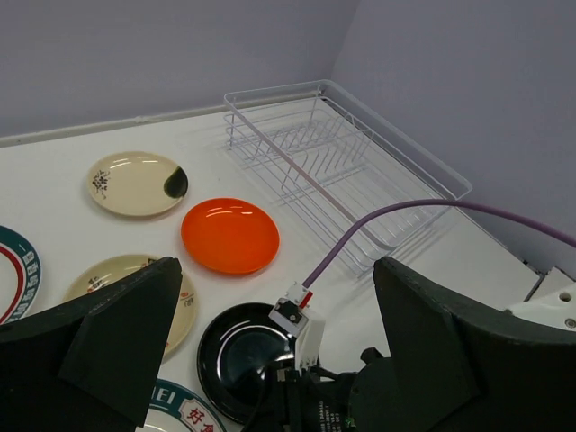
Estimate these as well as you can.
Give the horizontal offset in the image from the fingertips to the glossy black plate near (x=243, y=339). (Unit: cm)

5.3 centimeters left

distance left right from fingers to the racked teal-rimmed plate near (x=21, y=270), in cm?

30.9 centimeters left

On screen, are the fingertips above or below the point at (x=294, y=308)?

above

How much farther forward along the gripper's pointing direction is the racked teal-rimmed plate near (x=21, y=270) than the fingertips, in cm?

about 13.1 centimeters

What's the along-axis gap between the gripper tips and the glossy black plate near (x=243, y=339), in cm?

about 8.0 centimeters

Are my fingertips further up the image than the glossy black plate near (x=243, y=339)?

yes

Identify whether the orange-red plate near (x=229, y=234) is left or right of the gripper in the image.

left

